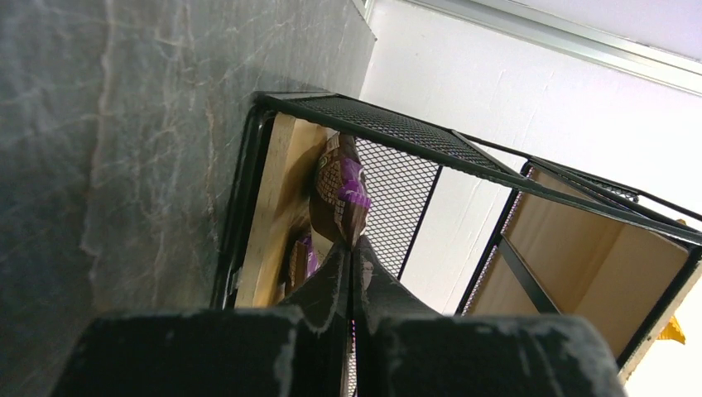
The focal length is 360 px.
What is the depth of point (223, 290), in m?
0.14
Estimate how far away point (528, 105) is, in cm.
48.9
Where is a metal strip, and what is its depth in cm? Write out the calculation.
Pixel: (586, 43)
Opposite edges: (554, 49), (563, 20)
Apparent size = sqrt((563 - 554)^2 + (49 - 20)^2) = 30 px
True size: about 3.5 cm
Distance = focal length * true size / apparent size = 360 * 3.5 / 30 = 42.0 cm
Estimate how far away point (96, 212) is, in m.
0.06
